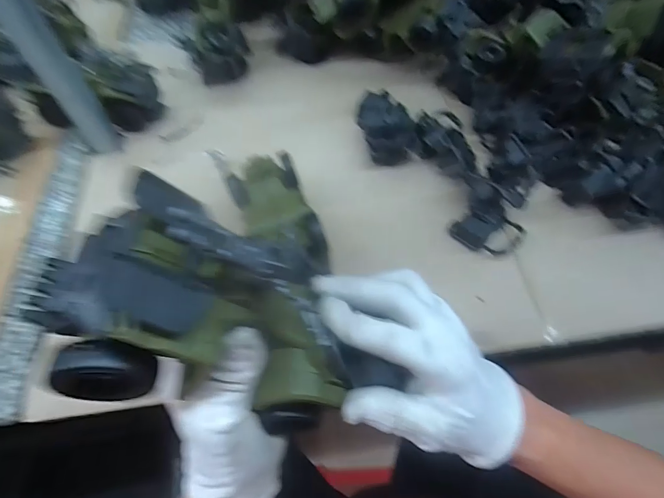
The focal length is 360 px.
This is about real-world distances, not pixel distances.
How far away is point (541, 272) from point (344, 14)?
0.462 metres

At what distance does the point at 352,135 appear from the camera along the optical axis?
0.634 m

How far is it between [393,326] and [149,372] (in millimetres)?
129

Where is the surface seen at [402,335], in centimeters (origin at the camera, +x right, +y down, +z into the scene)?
(4.1, 5.0, 21.1)

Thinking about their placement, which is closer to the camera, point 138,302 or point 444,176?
point 138,302

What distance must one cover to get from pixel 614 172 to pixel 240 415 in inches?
18.55

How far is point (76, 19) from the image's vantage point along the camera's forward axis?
1.971 ft

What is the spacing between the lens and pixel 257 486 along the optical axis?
21.7cm

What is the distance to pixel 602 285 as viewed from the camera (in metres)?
0.461

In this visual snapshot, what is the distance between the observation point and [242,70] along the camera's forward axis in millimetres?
614

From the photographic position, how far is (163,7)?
69.7 centimetres

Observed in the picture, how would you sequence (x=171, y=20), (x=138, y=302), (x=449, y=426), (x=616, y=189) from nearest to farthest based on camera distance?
(x=138, y=302) → (x=449, y=426) → (x=616, y=189) → (x=171, y=20)

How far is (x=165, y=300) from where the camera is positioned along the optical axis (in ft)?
0.466

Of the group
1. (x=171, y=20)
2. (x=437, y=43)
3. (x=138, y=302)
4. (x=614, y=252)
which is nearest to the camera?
(x=138, y=302)

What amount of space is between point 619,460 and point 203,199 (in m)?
0.620

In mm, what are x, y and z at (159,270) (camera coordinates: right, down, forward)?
(-68, 9, 145)

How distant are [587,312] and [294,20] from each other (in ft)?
1.990

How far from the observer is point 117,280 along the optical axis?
129mm

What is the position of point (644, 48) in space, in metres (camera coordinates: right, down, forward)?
(0.391, -0.251, 0.456)

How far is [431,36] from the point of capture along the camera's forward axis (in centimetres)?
51.2

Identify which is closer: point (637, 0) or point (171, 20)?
point (637, 0)

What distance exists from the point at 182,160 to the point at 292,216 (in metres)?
0.333

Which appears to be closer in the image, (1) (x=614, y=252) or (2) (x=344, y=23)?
(1) (x=614, y=252)
